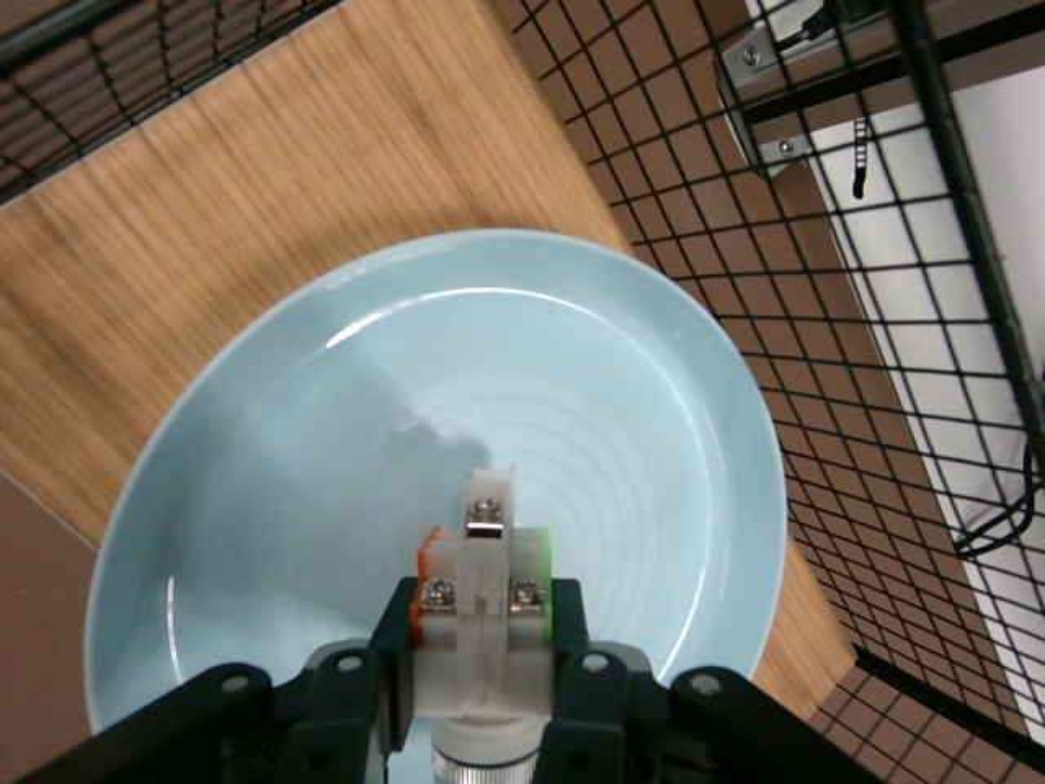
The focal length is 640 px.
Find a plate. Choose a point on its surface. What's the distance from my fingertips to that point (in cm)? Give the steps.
Where the fingertips would meet: at (487, 638), depth ≈ 16.4 cm
Plate: at (621, 392), depth ≈ 18.1 cm
Forward = object depth - fingertip depth = 18.1 - 16.4 = 1.7 cm
Right of the fingertips ≈ 3.7 cm
Down from the fingertips ≈ -6.4 cm
Distance = sqrt(forward^2 + right^2 + down^2) = sqrt(1.7^2 + 3.7^2 + (-6.4)^2) = 7.6 cm
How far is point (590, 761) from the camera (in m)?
0.085
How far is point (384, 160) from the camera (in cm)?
15.1
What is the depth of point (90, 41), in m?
0.106
